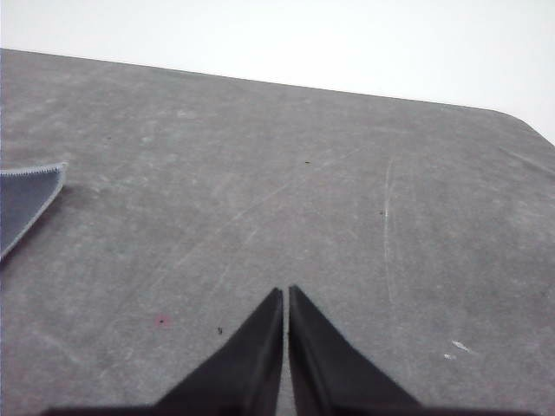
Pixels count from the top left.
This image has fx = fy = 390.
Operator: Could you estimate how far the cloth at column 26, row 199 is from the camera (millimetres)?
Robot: 324 millimetres
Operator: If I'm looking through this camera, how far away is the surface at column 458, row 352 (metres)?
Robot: 0.254 metres
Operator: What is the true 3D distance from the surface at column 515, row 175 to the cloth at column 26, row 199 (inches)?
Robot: 20.6 inches
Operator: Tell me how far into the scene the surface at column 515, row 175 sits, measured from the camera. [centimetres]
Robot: 48.6 centimetres
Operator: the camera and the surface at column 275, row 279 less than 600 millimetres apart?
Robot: yes
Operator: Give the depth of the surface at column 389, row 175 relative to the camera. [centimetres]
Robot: 44.7 centimetres
